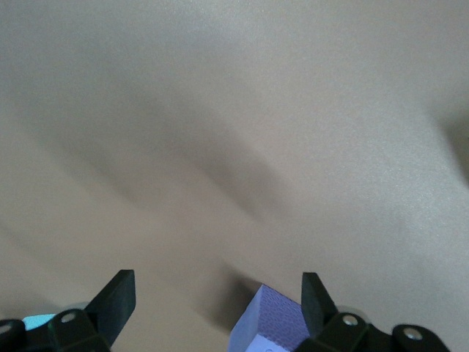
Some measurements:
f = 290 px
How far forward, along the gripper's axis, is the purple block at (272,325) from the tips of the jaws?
Looks like 0.038 m.

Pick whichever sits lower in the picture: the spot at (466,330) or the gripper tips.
The spot at (466,330) is lower in the picture.

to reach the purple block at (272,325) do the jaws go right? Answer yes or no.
yes

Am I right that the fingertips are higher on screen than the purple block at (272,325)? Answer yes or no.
Yes.

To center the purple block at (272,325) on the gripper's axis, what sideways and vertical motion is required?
Move 0.037 m to the right and 0.048 m down.

